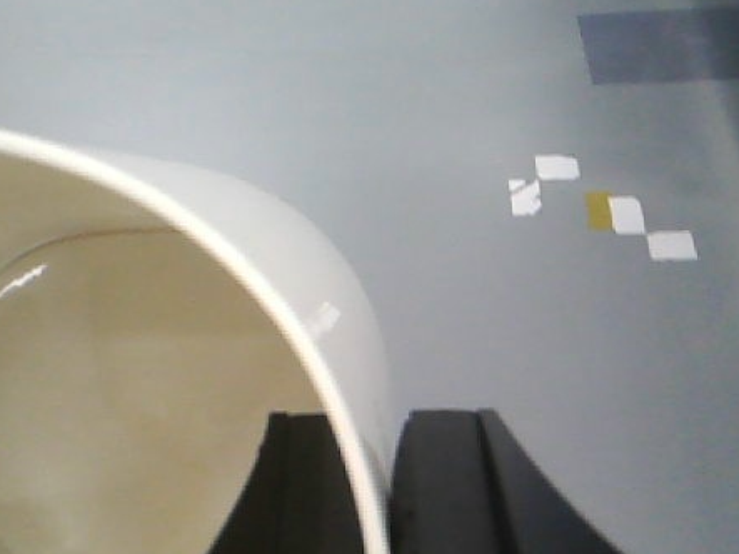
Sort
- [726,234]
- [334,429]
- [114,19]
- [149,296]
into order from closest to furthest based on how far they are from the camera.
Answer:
1. [334,429]
2. [149,296]
3. [726,234]
4. [114,19]

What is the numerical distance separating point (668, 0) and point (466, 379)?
0.881 m

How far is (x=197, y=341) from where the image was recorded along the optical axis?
0.586 ft

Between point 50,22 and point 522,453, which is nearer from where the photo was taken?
point 522,453

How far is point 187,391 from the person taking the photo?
0.180 meters

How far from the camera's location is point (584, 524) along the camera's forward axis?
86mm

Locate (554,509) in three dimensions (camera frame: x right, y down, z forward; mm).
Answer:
(20, 25, 88)

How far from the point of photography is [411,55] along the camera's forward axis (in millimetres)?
1519

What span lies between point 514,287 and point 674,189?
32.2 cm

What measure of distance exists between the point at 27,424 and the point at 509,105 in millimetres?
1344

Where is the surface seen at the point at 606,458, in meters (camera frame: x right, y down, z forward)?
(0.309, 0.236, 1.086)

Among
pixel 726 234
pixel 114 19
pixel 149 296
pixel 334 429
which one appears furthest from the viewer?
pixel 114 19

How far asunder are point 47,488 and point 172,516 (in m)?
0.027

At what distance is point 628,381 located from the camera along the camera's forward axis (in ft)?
3.739

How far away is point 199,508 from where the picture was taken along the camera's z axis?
17.8cm

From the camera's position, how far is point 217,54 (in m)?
1.592

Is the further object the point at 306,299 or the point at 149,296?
the point at 149,296

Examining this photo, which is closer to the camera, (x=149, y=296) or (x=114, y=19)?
(x=149, y=296)

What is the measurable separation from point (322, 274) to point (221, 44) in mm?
1574

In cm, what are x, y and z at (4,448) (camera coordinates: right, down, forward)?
(-7.7, 3.6, 17.9)

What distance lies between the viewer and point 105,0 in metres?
1.708

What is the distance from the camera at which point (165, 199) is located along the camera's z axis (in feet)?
0.316

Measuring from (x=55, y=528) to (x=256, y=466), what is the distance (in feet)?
0.328
